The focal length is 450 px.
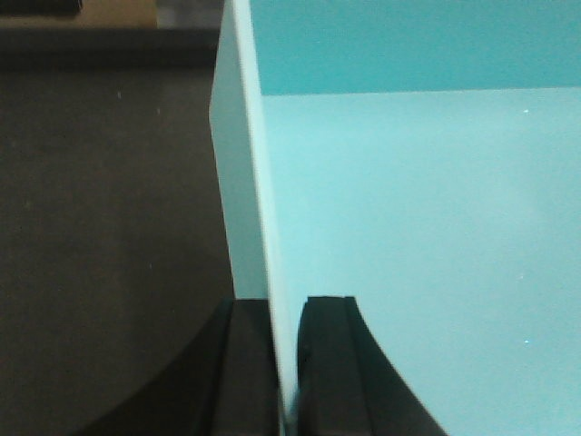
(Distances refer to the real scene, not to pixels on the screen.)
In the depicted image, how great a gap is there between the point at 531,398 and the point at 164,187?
0.519m

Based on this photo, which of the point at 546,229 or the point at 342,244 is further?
the point at 546,229

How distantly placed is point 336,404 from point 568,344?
0.212 m

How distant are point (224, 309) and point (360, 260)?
12.4 centimetres

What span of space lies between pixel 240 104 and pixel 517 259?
0.178 meters

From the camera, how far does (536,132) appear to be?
0.254 metres

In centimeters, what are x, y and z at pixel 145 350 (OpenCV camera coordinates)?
(-14.4, 16.3, 48.3)

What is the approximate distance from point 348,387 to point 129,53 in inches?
29.82

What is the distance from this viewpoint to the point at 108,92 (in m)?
0.750

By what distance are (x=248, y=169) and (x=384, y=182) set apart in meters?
0.116

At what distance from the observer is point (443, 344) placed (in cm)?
21.0

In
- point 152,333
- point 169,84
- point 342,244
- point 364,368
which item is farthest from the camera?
point 169,84

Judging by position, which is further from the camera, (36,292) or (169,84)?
(169,84)

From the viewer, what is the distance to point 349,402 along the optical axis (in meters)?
0.071

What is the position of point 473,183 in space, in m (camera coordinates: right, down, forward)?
(0.101, -0.008, 0.236)

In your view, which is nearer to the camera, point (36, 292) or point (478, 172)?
point (478, 172)

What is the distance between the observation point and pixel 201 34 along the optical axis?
2.576 feet

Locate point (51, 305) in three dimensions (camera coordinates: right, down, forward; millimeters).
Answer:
(-251, 118, 496)

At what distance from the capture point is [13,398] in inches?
16.93

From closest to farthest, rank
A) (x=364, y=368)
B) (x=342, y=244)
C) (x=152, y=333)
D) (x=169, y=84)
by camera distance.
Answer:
(x=364, y=368) < (x=342, y=244) < (x=152, y=333) < (x=169, y=84)

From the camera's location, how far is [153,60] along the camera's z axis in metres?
0.755

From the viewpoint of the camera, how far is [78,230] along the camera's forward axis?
1.852 ft

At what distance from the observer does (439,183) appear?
23.1 cm
